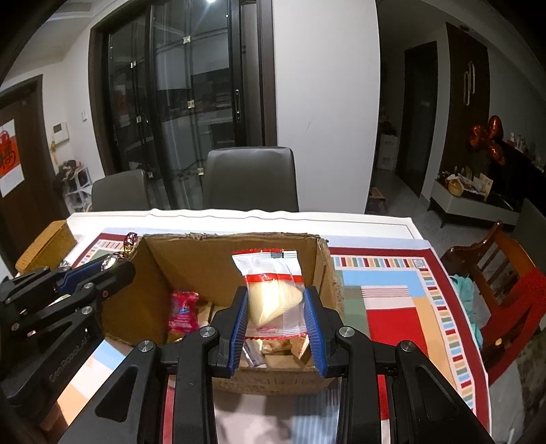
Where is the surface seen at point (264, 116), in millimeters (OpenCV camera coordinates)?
(-64, -668, 1058)

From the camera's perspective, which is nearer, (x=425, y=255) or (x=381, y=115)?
(x=425, y=255)

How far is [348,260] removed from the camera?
0.406 m

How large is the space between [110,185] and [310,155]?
106.7 centimetres

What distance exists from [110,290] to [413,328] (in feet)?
1.271

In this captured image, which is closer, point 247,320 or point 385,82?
point 247,320

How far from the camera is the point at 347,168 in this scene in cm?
117.9

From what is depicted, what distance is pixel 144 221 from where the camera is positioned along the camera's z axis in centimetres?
56.2

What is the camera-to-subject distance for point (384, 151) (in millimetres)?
2785

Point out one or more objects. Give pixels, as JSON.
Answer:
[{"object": "clear-wrapped pastry", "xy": [273, 297]}]

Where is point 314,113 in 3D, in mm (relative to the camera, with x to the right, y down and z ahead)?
(214, -671, 1011)

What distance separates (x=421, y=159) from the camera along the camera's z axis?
2.083 meters

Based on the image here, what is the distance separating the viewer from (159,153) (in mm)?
1340

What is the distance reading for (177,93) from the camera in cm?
107.5

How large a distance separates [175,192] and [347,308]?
1.648m

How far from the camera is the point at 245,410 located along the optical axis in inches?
7.52

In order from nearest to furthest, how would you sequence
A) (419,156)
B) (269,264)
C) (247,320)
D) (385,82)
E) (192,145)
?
(247,320), (269,264), (192,145), (419,156), (385,82)

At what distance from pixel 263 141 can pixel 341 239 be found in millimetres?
977
